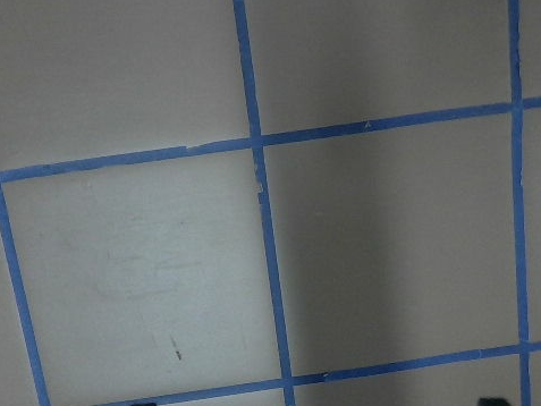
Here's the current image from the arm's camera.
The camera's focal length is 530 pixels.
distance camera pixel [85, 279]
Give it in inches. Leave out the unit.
19.5

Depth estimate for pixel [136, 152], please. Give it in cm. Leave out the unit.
48.1

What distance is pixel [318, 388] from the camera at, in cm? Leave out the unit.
52.2

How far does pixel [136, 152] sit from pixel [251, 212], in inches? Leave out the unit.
4.6

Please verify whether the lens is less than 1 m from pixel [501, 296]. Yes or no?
Yes.

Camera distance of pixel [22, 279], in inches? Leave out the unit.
19.5

